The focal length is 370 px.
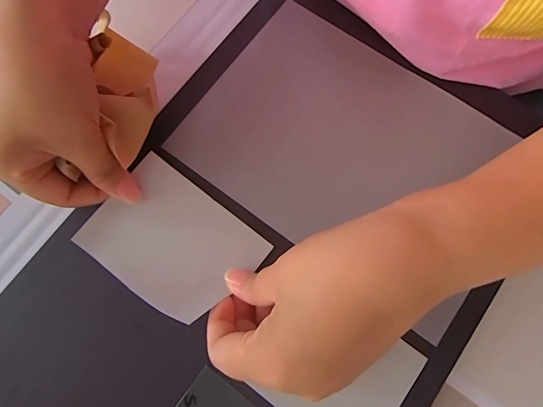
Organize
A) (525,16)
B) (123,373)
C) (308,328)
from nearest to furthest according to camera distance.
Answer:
(308,328) < (525,16) < (123,373)

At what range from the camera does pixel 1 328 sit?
237 millimetres

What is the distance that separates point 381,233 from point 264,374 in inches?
3.25

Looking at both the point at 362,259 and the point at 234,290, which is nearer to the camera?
the point at 362,259

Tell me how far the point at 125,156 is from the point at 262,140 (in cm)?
10.5

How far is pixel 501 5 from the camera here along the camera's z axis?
18.5cm

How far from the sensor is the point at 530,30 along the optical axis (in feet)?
0.656

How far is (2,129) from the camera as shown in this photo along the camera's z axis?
0.193 metres

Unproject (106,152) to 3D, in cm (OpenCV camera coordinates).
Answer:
(-10.2, -3.2, 22.6)

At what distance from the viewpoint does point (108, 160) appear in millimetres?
229

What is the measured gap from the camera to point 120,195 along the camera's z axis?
24.2cm

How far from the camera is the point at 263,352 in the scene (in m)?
0.167

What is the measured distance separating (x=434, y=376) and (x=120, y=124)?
248 millimetres

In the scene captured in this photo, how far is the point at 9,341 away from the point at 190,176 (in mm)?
158

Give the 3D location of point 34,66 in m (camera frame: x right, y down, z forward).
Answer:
(-0.119, -0.069, 0.182)

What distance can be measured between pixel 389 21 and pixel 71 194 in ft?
0.749

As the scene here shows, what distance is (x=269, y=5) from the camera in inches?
11.66

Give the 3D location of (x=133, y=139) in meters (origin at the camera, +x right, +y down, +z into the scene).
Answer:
(-0.087, -0.040, 0.231)

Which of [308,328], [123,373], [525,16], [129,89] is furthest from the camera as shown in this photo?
[129,89]

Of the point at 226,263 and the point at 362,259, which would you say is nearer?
the point at 362,259

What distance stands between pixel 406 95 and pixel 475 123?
0.052 meters

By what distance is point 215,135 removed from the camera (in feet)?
0.921

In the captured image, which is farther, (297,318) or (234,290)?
(234,290)
